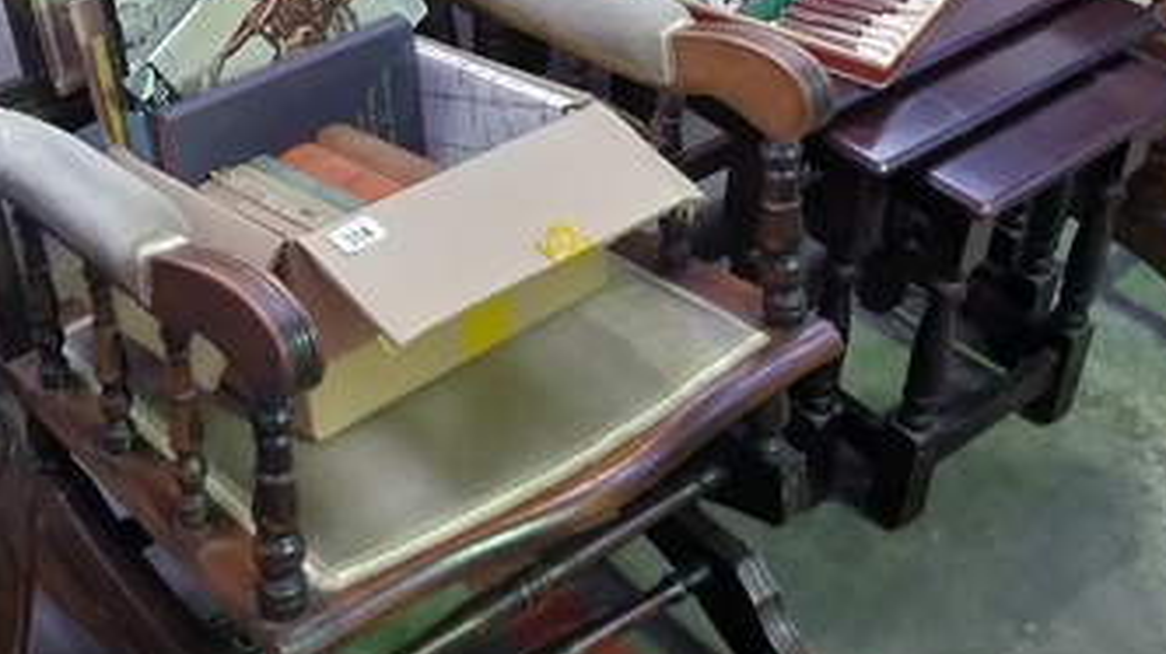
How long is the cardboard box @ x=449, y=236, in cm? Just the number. 39.8
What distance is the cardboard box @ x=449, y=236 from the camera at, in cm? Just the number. 194.6
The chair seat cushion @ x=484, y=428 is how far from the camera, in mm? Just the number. 2044
